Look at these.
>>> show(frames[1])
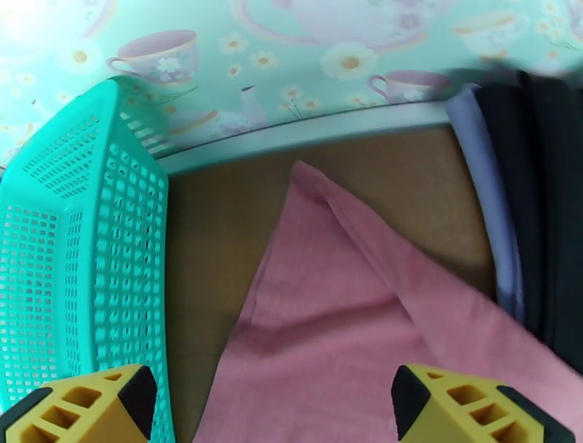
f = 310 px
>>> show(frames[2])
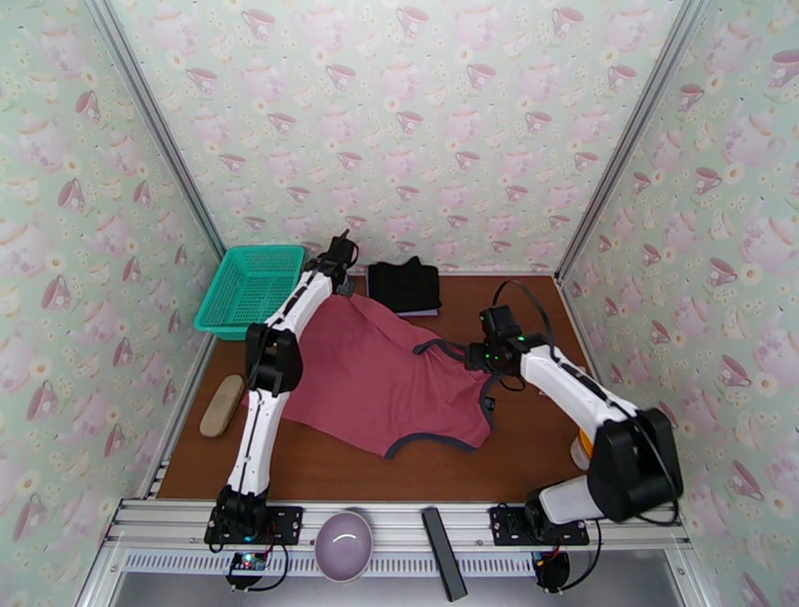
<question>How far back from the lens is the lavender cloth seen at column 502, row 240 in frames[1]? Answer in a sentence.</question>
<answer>The camera is 14.2cm from the lavender cloth seen at column 502, row 240 in frames[1].</answer>
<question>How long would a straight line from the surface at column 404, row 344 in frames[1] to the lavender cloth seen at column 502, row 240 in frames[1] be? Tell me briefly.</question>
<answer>Around 8.9cm.</answer>
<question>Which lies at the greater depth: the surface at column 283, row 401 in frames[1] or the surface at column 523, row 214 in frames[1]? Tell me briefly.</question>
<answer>The surface at column 283, row 401 in frames[1], I'd say.</answer>
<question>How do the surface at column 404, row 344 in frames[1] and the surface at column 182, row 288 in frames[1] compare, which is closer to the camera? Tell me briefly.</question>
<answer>Closer: the surface at column 404, row 344 in frames[1]</answer>
